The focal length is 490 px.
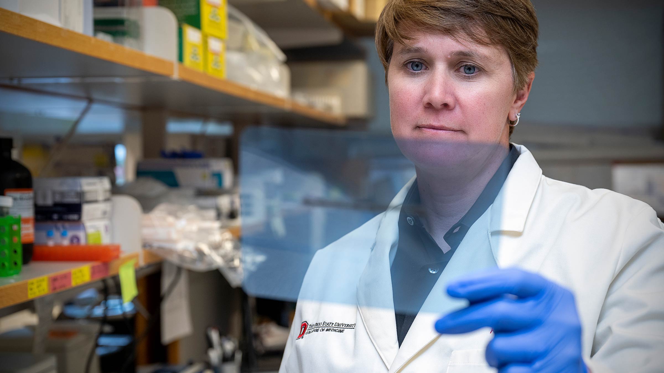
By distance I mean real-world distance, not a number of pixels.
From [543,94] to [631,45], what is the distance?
1853mm

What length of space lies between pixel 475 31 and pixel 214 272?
197cm

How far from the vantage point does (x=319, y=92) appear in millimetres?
3148

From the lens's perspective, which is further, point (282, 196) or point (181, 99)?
point (181, 99)

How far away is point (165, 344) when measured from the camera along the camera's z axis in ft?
6.66

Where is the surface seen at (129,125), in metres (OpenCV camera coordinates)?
(-0.87, -0.27, 2.09)

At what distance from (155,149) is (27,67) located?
927 mm

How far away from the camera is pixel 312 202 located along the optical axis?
81cm

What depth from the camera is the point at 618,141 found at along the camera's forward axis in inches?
48.9

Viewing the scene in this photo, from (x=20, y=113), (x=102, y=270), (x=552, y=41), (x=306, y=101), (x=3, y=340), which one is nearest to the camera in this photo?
(x=102, y=270)

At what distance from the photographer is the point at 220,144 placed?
8.93ft

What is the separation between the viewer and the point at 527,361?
22.3 inches

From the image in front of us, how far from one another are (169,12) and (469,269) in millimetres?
1075

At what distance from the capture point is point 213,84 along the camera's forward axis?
1470 mm

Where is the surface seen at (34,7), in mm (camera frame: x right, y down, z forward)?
(-526, -317, 860)

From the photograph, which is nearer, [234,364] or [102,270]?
[102,270]

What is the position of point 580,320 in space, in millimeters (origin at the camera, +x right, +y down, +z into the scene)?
(309, 167, 604)

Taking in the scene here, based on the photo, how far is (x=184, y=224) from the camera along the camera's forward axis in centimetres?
151

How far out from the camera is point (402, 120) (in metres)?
0.72

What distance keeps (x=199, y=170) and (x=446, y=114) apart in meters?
1.36

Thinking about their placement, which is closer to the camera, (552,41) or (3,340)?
(3,340)

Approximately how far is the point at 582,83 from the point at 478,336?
6.04 ft

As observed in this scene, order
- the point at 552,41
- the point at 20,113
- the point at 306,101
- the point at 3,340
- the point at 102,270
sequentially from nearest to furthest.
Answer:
the point at 102,270 → the point at 3,340 → the point at 20,113 → the point at 552,41 → the point at 306,101
